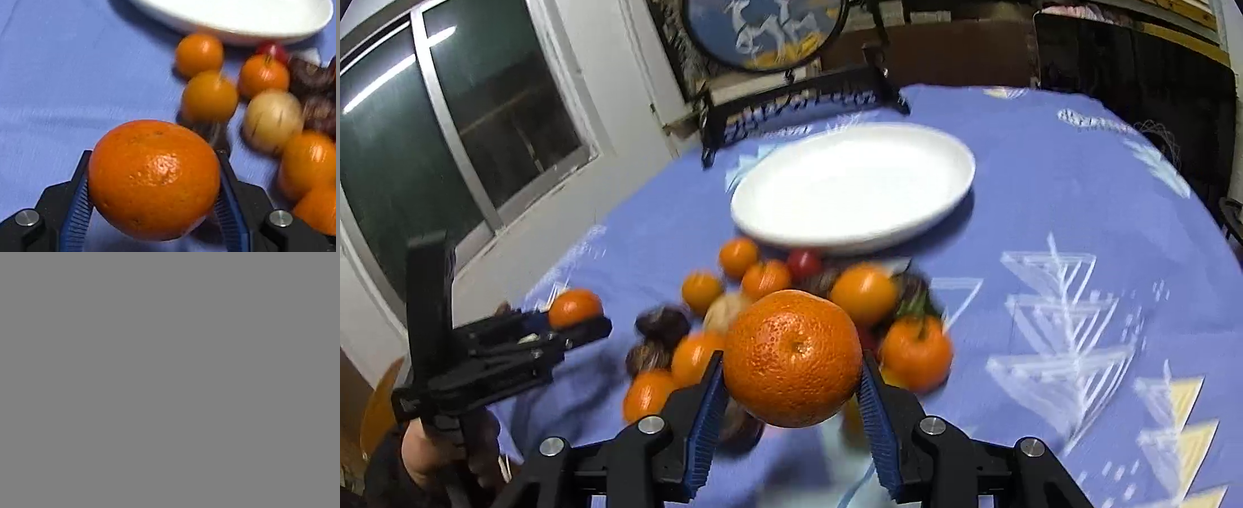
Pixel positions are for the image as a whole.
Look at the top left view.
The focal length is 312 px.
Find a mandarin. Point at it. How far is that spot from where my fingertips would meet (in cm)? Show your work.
Where the fingertips would meet: at (152, 163), depth ≈ 13.1 cm
Mandarin: at (155, 179), depth ≈ 8.9 cm
Forward = object depth - fingertip depth = 8.9 - 13.1 = -4.2 cm
Right of the fingertips ≈ 0.1 cm
Down from the fingertips ≈ -0.6 cm
Distance = sqrt(forward^2 + right^2 + down^2) = sqrt((-4.2)^2 + 0.1^2 + (-0.6)^2) = 4.2 cm
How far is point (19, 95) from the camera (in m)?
0.21
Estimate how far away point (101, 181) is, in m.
0.09
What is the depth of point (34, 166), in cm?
17.2
